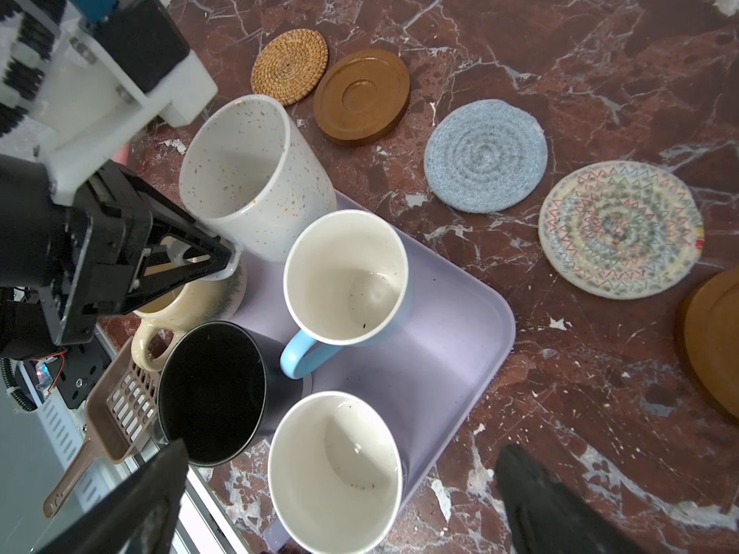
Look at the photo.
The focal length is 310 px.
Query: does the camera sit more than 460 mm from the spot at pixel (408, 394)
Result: No
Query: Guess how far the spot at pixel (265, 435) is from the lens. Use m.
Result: 0.209 m
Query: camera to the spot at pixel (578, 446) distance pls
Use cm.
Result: 24.5 cm
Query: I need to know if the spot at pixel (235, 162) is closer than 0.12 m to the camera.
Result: No
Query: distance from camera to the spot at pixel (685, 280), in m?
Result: 0.256 m
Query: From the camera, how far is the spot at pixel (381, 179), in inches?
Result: 13.0 in
